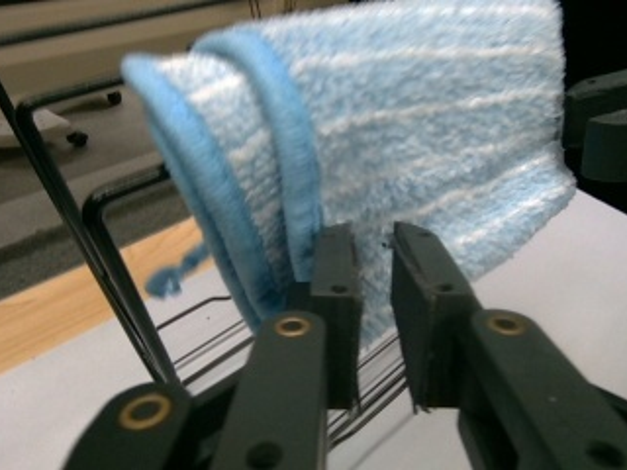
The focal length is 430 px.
camera-to-surface at column 422, row 136 distance - 13cm
the surface at column 465, row 380 camera distance - 7cm
the surface at column 434, row 361 observed depth - 8cm
the surface at column 469, row 394 z distance from camera - 7cm
Distance (the surface at column 422, row 136, the surface at column 385, row 230) - 4cm
farther from lens, the surface at column 304, row 343 or the surface at column 224, row 151 - the surface at column 224, row 151
sensor-to-surface at column 385, row 230 distance - 12cm
the surface at column 224, row 151 to the surface at column 434, row 361 dist - 7cm
